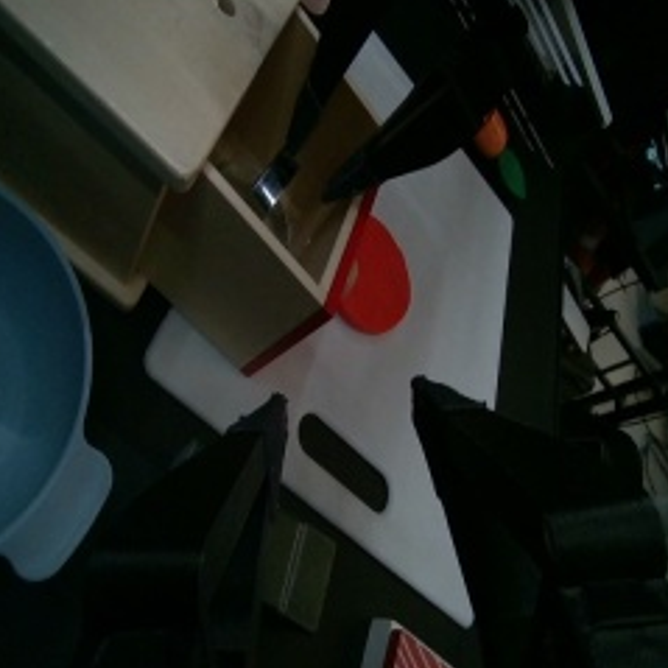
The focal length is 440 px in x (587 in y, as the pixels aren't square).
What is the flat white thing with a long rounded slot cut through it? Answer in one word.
Board
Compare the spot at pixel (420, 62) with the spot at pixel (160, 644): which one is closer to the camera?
spot at pixel (160, 644)
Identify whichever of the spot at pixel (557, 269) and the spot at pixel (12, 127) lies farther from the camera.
spot at pixel (557, 269)
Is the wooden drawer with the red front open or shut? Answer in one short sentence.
The drawer is open.
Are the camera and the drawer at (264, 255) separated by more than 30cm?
No.
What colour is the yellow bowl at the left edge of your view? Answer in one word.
Blue
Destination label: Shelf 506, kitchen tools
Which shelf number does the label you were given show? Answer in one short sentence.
The label shows shelf 506.
